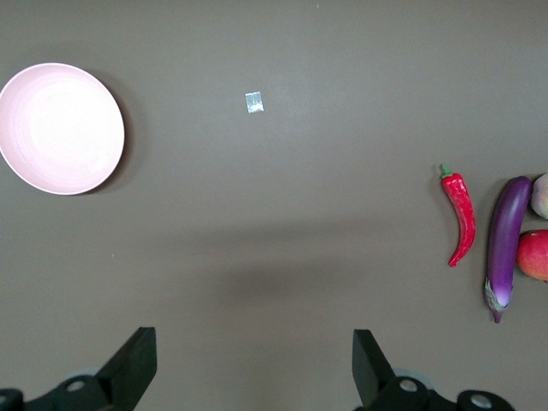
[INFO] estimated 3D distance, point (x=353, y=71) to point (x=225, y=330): 488 millimeters
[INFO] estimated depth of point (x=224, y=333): 594 millimeters
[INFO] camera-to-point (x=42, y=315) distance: 593 millimeters
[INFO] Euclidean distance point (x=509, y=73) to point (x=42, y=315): 886 millimeters
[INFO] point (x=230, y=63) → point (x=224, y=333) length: 458 millimeters
